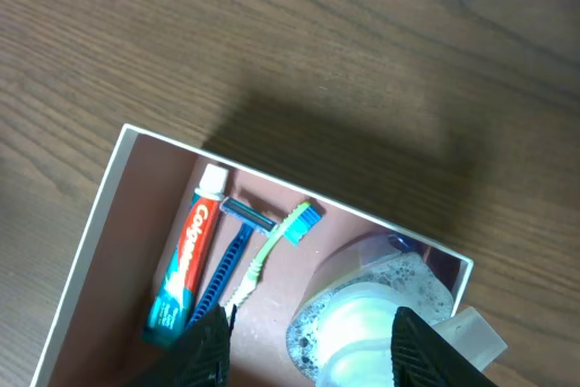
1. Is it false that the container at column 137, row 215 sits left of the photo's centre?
no
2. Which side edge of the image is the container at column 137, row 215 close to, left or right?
left
